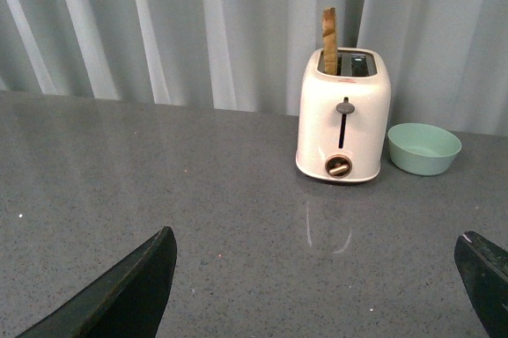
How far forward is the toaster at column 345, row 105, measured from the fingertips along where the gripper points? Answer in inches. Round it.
About 14in, forward only.
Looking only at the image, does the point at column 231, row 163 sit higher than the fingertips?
Yes.
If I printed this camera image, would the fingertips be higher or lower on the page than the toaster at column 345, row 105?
The fingertips are lower in the camera image.
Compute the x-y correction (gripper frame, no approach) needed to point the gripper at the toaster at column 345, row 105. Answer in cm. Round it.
Shift 7cm to the right and 9cm down.
